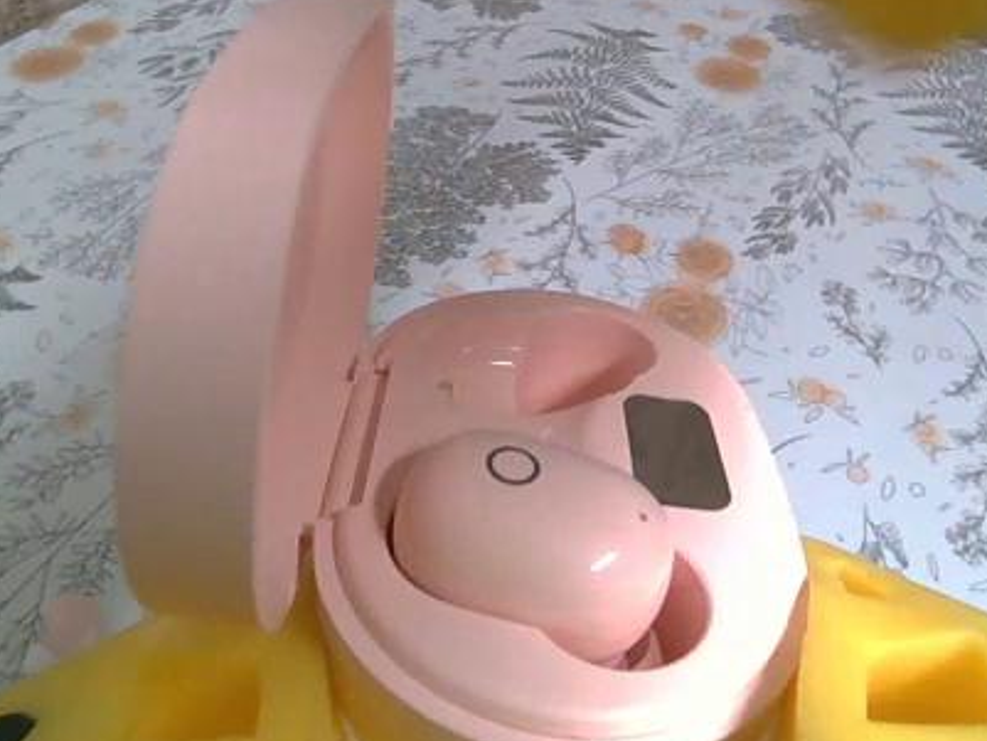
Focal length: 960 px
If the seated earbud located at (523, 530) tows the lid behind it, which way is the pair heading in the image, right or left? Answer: right
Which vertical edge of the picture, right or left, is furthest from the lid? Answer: right
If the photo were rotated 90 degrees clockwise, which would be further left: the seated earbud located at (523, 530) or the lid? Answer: the seated earbud
